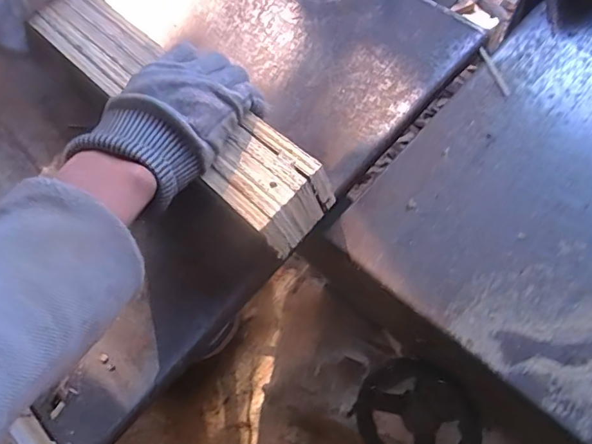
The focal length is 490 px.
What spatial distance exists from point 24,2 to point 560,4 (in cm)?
51.1

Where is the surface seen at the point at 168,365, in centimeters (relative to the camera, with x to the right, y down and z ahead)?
(-10.0, 11.3, 39.7)

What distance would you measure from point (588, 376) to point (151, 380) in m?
0.319

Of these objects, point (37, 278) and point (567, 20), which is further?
point (567, 20)

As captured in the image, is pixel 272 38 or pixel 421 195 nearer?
pixel 421 195

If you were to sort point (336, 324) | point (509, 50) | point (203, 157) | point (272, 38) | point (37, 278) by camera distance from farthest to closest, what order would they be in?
point (336, 324) → point (272, 38) → point (509, 50) → point (203, 157) → point (37, 278)

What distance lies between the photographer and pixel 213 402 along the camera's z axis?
1117 mm

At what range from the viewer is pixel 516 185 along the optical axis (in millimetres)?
392

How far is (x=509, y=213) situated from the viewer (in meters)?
0.383

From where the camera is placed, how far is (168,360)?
398 millimetres

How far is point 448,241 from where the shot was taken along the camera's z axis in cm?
38.5

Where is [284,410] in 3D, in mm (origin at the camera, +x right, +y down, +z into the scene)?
(-21, 347, 912)

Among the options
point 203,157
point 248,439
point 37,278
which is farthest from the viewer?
point 248,439

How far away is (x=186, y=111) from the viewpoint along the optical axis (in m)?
0.364

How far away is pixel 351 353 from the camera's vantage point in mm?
860

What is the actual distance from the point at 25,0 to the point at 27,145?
0.138 m

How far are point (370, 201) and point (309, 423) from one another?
60.7 centimetres

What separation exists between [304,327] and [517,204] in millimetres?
584

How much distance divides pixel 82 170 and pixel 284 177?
0.441ft

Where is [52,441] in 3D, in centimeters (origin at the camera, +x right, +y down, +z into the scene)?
(-18.6, 16.8, 39.3)

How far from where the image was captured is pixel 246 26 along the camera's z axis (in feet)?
1.715

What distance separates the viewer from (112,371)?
405 mm

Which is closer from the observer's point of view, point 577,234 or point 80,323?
point 80,323
